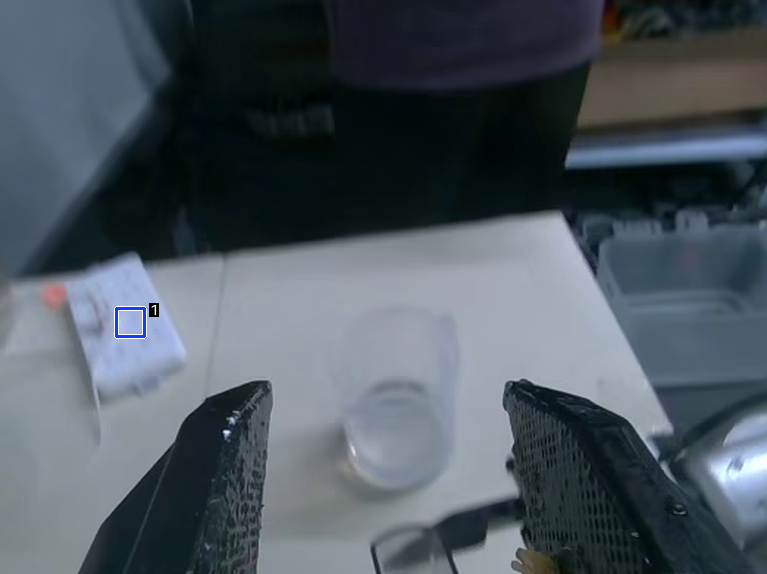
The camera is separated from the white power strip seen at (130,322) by 0.581 meters.
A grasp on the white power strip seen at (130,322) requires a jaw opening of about 0.087 meters.
